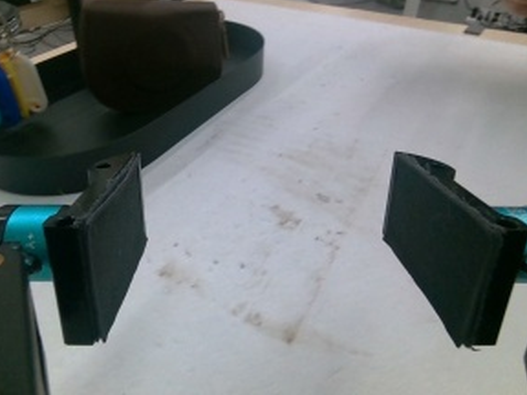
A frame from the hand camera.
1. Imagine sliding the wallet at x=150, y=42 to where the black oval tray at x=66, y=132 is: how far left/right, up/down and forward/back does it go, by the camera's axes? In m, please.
left by 0.07, then down by 0.06, then forward by 0.02
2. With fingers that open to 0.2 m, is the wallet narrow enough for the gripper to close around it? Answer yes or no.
Yes
